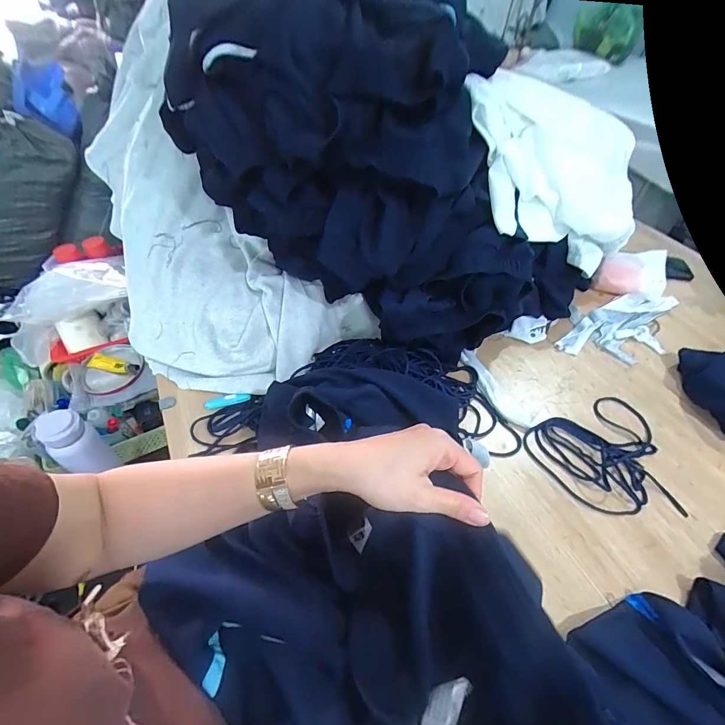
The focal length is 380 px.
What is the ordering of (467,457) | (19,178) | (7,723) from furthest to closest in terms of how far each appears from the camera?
(19,178) → (467,457) → (7,723)

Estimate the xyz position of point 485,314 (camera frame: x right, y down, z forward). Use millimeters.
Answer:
(188, -73, 583)

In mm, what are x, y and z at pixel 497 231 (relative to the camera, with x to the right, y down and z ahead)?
(199, -192, 560)

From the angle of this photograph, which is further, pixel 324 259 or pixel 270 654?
pixel 324 259

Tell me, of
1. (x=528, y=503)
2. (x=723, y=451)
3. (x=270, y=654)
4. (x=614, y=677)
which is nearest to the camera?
(x=270, y=654)

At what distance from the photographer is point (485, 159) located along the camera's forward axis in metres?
0.571

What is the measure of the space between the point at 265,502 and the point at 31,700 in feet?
0.525

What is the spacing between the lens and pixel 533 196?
0.613 m

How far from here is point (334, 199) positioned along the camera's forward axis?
0.540 m

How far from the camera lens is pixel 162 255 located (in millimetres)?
658

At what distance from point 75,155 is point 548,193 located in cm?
169.4

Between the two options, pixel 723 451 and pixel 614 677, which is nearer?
pixel 614 677

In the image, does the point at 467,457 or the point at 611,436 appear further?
the point at 611,436

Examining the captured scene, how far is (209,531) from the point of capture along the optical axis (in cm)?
30.9

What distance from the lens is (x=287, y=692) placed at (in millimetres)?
329

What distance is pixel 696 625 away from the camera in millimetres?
392

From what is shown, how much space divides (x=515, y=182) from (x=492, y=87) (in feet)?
0.555

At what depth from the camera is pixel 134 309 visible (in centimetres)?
69.0

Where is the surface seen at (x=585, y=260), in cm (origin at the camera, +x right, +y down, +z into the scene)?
(37.7, -17.3, 64.3)

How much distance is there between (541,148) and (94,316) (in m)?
1.031

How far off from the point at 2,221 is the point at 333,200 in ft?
5.328

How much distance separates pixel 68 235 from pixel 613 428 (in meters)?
2.009

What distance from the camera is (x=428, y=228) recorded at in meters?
0.535
